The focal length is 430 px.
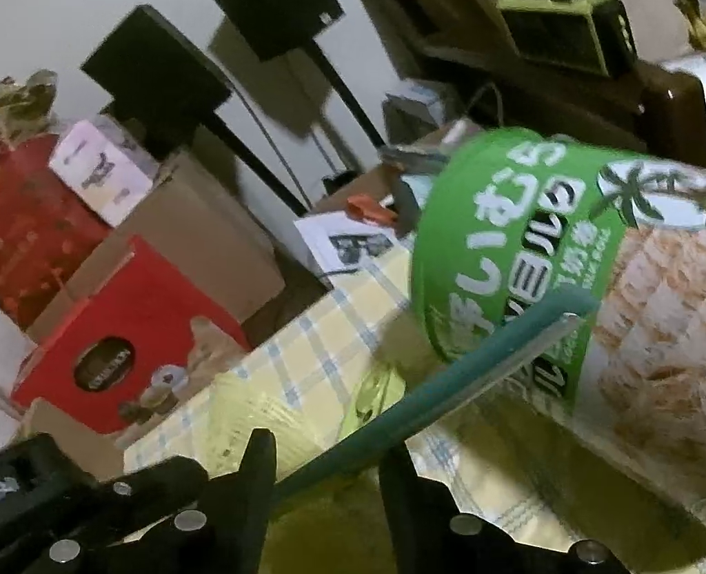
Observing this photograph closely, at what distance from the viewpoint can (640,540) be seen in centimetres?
10.4

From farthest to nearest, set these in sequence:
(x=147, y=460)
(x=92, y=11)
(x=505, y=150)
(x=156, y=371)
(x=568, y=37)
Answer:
(x=92, y=11)
(x=156, y=371)
(x=568, y=37)
(x=147, y=460)
(x=505, y=150)

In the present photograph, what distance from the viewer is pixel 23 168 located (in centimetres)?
45.4

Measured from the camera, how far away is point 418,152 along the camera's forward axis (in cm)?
60.3

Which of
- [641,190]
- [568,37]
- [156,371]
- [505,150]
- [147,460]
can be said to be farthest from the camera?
[156,371]

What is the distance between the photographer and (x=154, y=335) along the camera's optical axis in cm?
53.1

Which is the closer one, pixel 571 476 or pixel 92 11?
pixel 571 476

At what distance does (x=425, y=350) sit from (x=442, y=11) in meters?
0.781

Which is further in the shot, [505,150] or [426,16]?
[426,16]

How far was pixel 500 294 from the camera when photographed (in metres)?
0.111

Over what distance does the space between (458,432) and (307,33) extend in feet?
2.374

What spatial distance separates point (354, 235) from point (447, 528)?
560mm

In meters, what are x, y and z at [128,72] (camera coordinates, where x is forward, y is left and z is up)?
(0.517, 0.330, 0.337)

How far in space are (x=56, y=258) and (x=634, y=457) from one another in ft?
2.231

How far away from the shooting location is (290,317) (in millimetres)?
623

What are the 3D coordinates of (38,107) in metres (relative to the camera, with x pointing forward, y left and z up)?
(0.534, 0.531, 0.329)

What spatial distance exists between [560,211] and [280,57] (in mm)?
916

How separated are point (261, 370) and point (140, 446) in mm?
133

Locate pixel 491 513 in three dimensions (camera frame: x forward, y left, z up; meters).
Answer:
(0.144, -0.057, -0.088)

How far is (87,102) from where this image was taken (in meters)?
0.728

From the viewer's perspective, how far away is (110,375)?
1.726 ft

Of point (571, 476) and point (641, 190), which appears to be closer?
point (641, 190)

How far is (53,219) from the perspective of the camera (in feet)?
1.637
